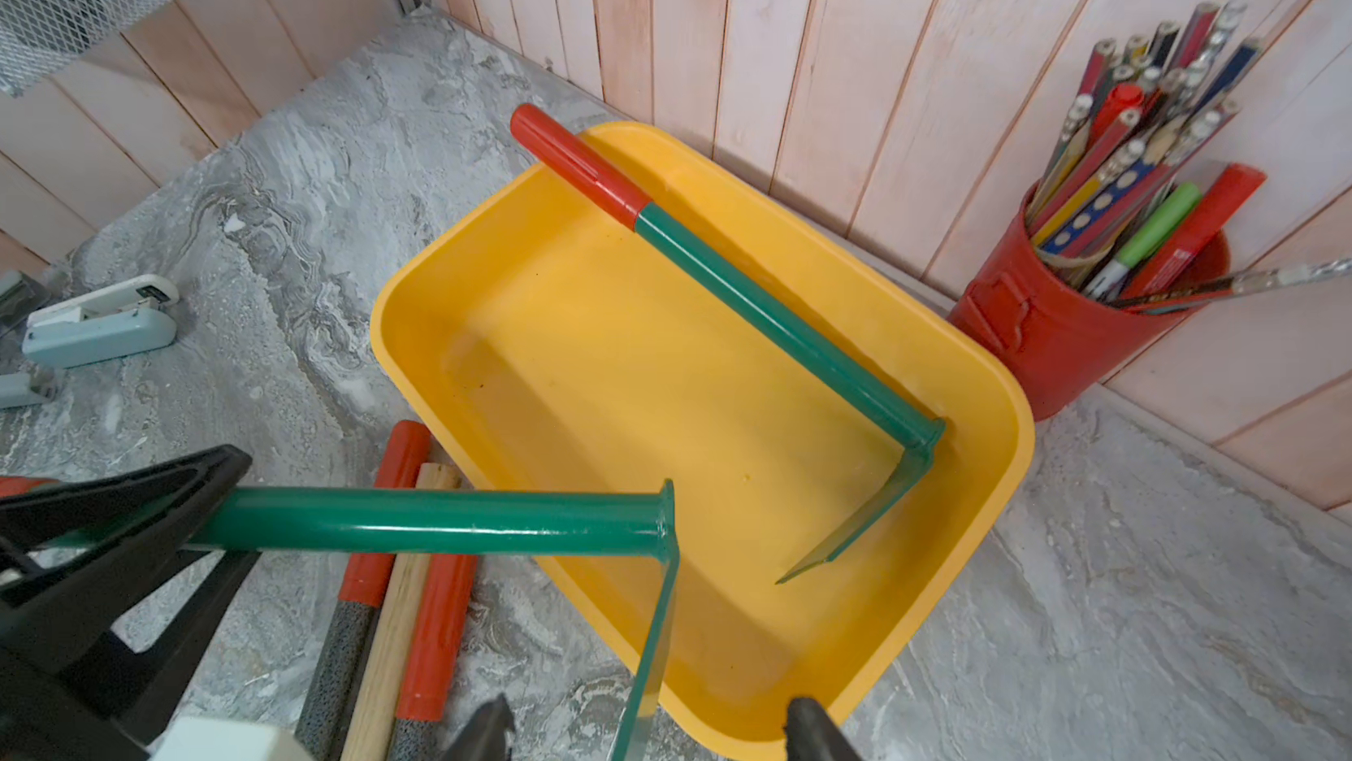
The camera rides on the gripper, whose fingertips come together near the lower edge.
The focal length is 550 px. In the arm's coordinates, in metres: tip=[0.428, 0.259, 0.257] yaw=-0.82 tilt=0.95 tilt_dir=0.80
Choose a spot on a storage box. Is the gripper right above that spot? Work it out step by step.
Storage box: pixel (578, 365)
Going straight down, the gripper lands at: (680, 733)
Offset right in the image: about -0.073 m
Offset up in the image: about 0.225 m
Image right, in the arm's axes = (cos(yaw), sin(yaw)) = (cos(-0.82), sin(-0.82)) = (0.682, -0.731)
Image up, in the arm's axes = (-sin(yaw), cos(yaw)) = (0.731, 0.682)
Move = offset right * image right + offset up * image up = -0.073 * (0.682, -0.731) + 0.225 * (0.731, 0.682) = (0.115, 0.207) m
New position = tip + move = (0.428, 0.259) + (0.115, 0.207) = (0.543, 0.466) m
Length of the move = sqrt(0.115^2 + 0.207^2) = 0.237 m
Lined up (within 0.02 m)? 0.237 >= 0.02, so no
